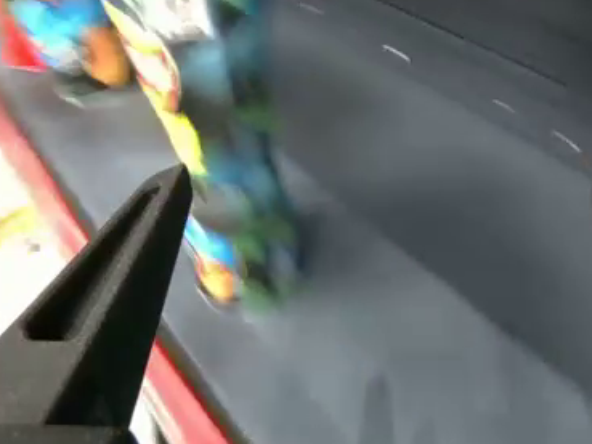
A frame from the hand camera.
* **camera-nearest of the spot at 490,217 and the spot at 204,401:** the spot at 204,401
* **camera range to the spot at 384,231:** 367 mm
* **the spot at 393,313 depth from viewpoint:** 319 mm
